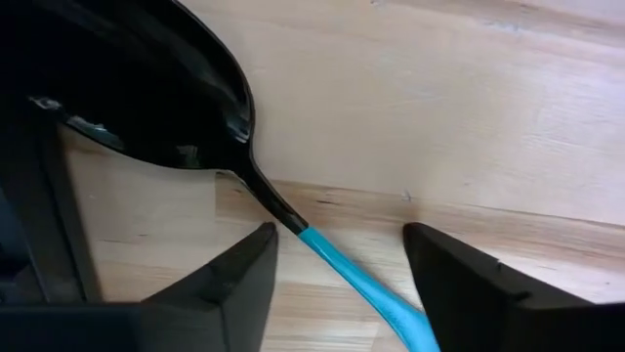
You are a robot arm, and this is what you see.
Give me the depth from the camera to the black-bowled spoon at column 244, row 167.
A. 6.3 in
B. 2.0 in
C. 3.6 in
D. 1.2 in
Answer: C.
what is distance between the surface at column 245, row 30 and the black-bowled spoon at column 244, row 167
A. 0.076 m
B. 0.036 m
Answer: B.
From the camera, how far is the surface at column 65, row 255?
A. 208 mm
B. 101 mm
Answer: B.
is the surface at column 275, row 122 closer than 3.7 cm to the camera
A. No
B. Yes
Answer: A.
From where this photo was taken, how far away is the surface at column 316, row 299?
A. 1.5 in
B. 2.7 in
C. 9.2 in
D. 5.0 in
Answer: D.
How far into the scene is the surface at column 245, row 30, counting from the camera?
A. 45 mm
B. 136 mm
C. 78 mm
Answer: C.
